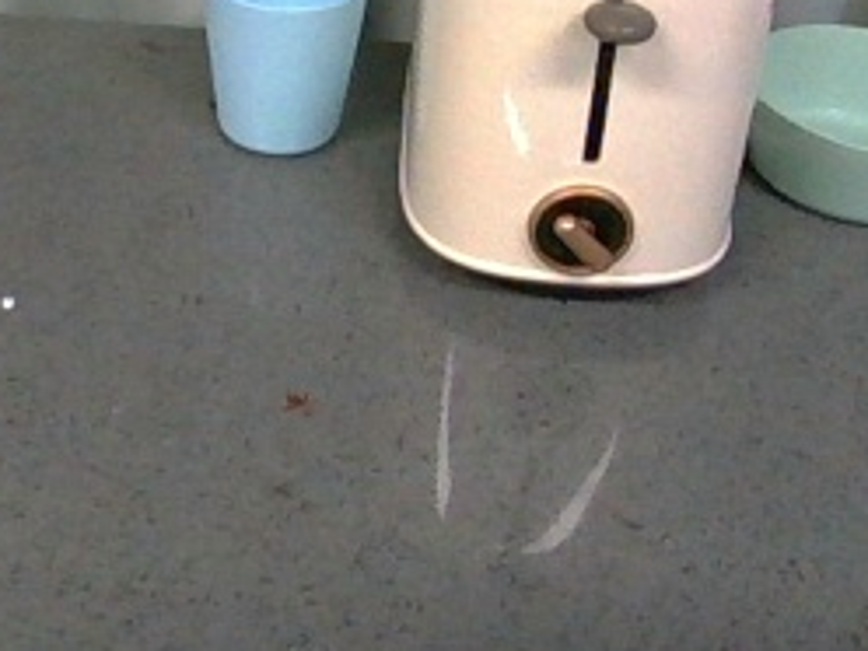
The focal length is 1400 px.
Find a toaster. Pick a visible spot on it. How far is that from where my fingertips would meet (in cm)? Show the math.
Where the fingertips would meet: pixel (408, 437), depth ≈ 10.2 cm
Toaster: pixel (593, 1), depth ≈ 48.7 cm
Forward = object depth - fingertip depth = 48.7 - 10.2 = 38.5 cm
Right of the fingertips ≈ 9.8 cm
Down from the fingertips ≈ -7.1 cm
Total distance = √(forward² + right² + down²) = √(38.5² + 9.8² + (-7.1)²) = 40.4 cm
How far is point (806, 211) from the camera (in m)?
0.628
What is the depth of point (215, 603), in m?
0.431
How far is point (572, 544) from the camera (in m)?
0.457
